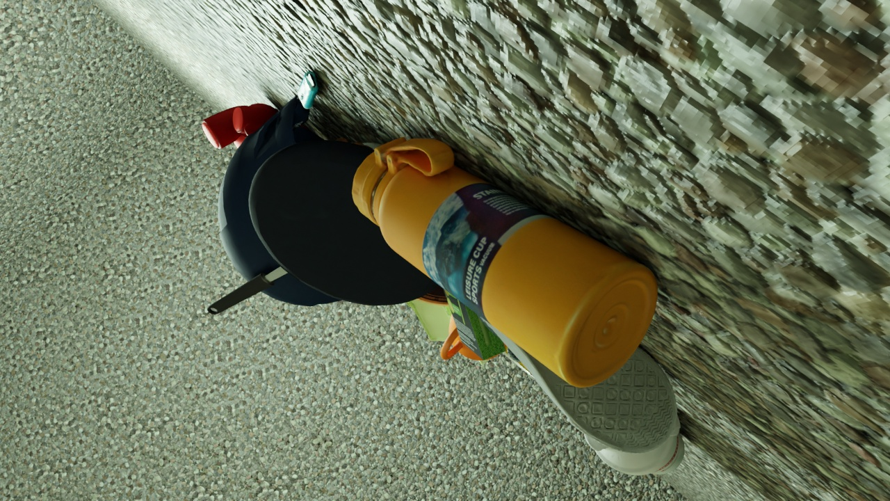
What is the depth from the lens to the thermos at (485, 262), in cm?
41.7
